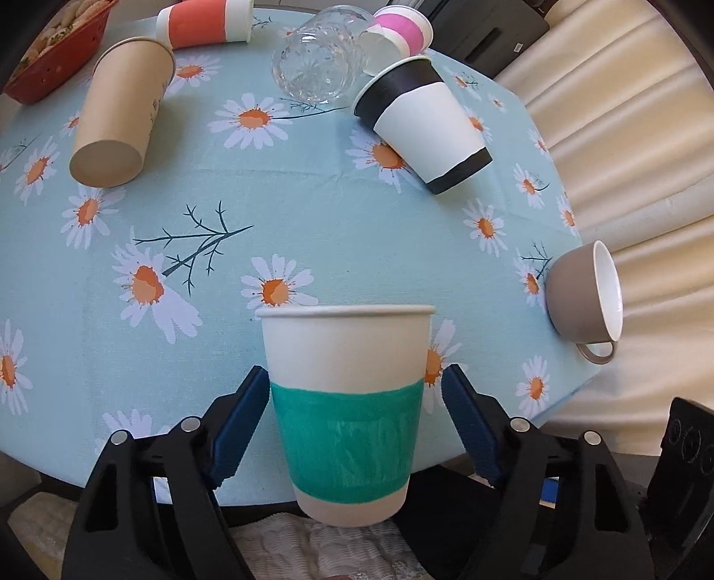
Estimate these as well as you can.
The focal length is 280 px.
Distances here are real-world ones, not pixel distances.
What's the length of the vector from pixel x=223, y=291 to pixel x=523, y=162?
=> approx. 36.7 cm
Pixel x=270, y=75 to pixel x=340, y=112, how far?
=> approx. 7.5 cm
How far is pixel x=418, y=226 from where the picture was taken?
=> approx. 18.8 cm
Estimate how far from the lens pixel x=270, y=75 is.
=> approx. 16.9 cm
